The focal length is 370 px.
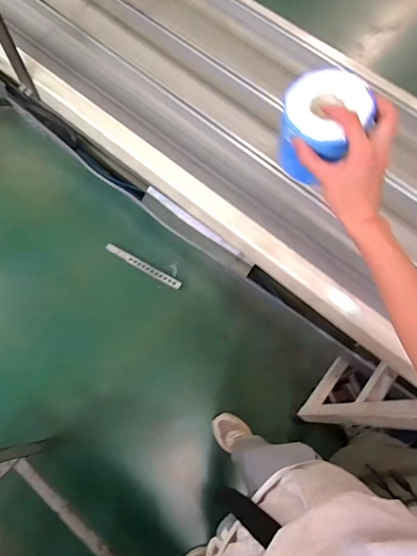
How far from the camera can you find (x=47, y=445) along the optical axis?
153.4 cm

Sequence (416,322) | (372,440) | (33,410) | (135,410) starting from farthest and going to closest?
(135,410) > (33,410) > (372,440) > (416,322)

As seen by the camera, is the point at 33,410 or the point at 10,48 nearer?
the point at 10,48

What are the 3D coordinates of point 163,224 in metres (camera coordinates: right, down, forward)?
(-0.201, -0.237, 1.657)

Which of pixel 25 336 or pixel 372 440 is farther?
pixel 25 336

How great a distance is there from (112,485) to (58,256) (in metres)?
1.045

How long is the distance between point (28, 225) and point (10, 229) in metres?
0.100

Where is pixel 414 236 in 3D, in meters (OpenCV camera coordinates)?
(0.437, -0.087, 0.795)

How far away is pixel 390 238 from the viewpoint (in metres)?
0.449

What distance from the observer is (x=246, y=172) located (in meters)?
0.759

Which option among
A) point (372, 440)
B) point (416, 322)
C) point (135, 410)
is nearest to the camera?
point (416, 322)

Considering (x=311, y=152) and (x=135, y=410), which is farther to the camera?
(x=135, y=410)

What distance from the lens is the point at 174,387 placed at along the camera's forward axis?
1760 mm

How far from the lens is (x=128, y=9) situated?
796 mm

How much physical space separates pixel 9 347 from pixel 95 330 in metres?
0.371

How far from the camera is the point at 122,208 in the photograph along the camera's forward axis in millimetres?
1721

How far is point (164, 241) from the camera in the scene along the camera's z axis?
1.703 meters

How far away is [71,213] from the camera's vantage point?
5.770 ft

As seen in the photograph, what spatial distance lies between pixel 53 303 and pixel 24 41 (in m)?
1.154

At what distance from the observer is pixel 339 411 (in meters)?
1.022

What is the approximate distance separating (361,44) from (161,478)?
2.623 metres

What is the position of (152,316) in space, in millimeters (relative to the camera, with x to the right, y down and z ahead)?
(-267, 181, 1784)

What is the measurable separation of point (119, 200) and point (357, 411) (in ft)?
4.268
